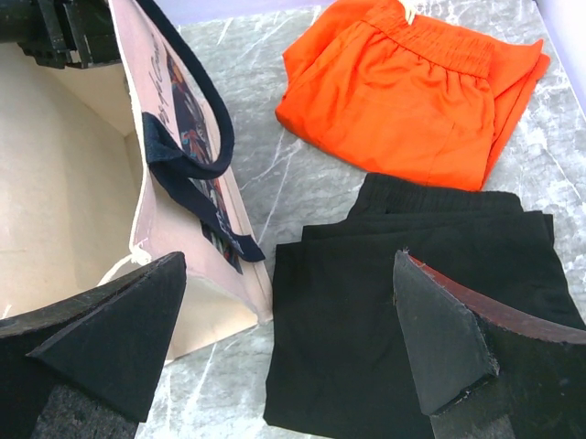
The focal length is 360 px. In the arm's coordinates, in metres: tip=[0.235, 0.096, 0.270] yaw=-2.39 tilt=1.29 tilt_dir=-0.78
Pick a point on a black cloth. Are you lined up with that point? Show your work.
Black cloth: at (341, 380)
Going straight down, the gripper lands at: (331, 330)
Offset right in the picture ~ 0.008 m
Offset up in the picture ~ -0.047 m
Picture right, in the arm's axes = (cos(yaw), sin(yaw)) = (cos(-2.39), sin(-2.39)) = (-0.731, -0.683)
Picture up, in the arm's axes = (-sin(yaw), cos(yaw)) = (0.683, -0.731)
Move = offset right * picture right + offset up * picture up = 0.008 * (-0.731, -0.683) + (-0.047) * (0.683, -0.731) = (-0.038, 0.029) m
Target = tip + move = (0.235, 0.096) + (-0.038, 0.029) = (0.197, 0.125) m
Distance to move = sqrt((-0.038)**2 + 0.029**2) = 0.048 m
Lined up (within 0.02 m)? 0.048 >= 0.02, so no
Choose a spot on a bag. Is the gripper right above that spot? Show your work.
Bag: at (113, 165)
Going straight down, the gripper lands at: (331, 330)
Offset right in the picture ~ -0.259 m
Offset up in the picture ~ 0.193 m
Picture right, in the arm's axes = (cos(yaw), sin(yaw)) = (cos(-2.39), sin(-2.39)) = (-0.731, -0.683)
Picture up, in the arm's axes = (-sin(yaw), cos(yaw)) = (0.683, -0.731)
Move = offset right * picture right + offset up * picture up = -0.259 * (-0.731, -0.683) + 0.193 * (0.683, -0.731) = (0.321, 0.036) m
Target = tip + move = (0.235, 0.096) + (0.321, 0.036) = (0.556, 0.132) m
Distance to move = sqrt(0.321**2 + 0.036**2) = 0.323 m
Lined up (within 0.02 m)? 0.323 >= 0.02, so no
